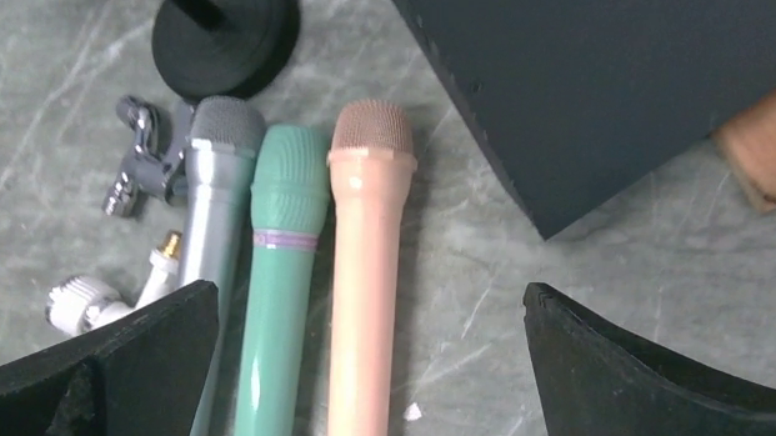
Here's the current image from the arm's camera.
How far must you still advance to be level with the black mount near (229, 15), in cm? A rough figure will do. 25
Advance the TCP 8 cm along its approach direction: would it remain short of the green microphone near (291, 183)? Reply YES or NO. YES
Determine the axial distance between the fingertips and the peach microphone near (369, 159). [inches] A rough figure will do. 5
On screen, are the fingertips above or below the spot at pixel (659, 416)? above
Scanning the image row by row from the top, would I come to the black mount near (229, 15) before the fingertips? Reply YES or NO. YES
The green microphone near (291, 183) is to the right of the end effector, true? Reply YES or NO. NO
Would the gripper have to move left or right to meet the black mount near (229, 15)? left
